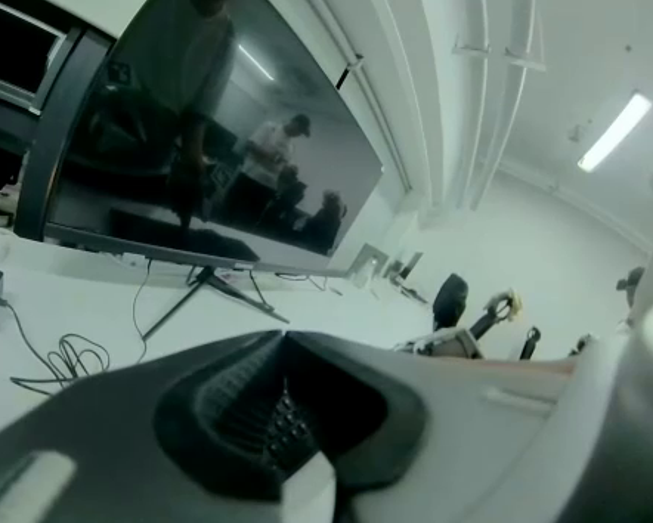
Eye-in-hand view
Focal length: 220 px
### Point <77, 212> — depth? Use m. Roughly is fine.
0.14m

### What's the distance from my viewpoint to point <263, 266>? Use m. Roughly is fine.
0.45m

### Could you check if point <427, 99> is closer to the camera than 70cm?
nope

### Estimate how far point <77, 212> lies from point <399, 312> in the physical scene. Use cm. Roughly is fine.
149cm

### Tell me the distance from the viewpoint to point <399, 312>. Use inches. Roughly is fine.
55in

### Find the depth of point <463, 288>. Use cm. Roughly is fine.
215cm

